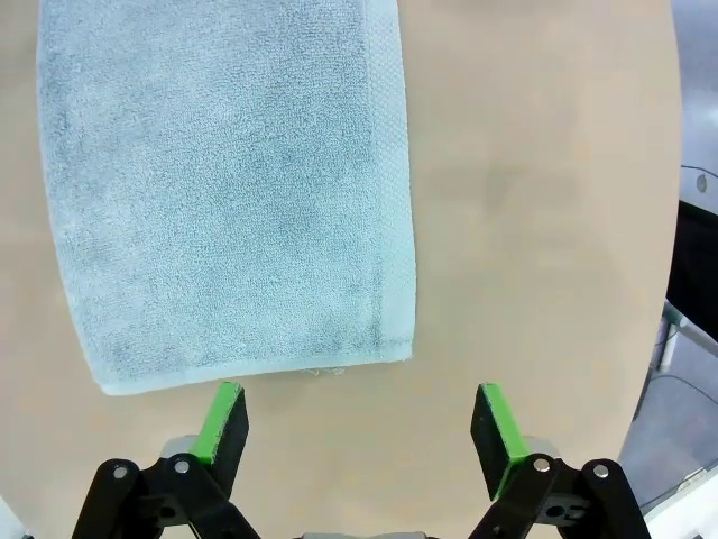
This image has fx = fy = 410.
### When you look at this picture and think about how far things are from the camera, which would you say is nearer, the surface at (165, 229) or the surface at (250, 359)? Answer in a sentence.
The surface at (165, 229) sits closer.

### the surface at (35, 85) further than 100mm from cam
Yes

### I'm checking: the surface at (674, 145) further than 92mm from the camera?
Yes

